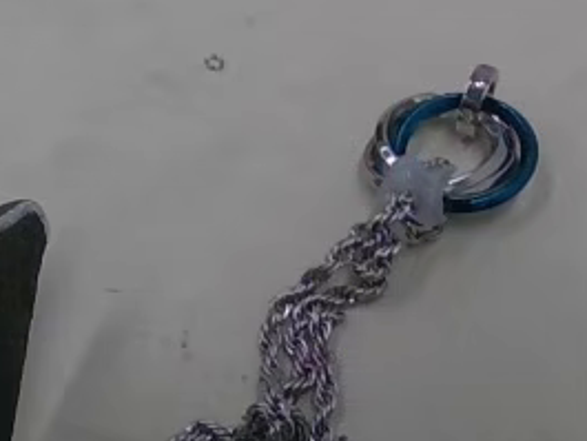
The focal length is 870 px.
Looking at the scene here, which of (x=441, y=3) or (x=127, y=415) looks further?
(x=441, y=3)

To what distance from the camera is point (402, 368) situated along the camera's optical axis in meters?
0.108

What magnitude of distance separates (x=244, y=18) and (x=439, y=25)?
0.108 ft

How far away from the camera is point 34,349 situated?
0.364 feet

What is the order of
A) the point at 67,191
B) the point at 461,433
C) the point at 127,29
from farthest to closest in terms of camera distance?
the point at 127,29 → the point at 67,191 → the point at 461,433

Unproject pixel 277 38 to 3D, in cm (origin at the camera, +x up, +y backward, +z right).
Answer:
(3.0, -14.3, -0.3)

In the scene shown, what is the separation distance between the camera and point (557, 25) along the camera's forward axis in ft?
0.469

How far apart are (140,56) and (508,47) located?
0.060 meters

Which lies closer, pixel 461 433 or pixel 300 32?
pixel 461 433

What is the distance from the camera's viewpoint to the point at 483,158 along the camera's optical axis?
124 mm

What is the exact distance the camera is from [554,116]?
13.1 cm

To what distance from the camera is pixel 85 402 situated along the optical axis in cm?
10.7

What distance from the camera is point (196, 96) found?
13.6cm

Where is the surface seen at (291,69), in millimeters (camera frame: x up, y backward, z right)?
(24, -139, -1)

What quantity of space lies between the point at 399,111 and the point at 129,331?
0.162 feet

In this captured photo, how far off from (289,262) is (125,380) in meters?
0.026

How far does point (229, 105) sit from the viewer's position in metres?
0.135

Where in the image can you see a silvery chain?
[313,393]
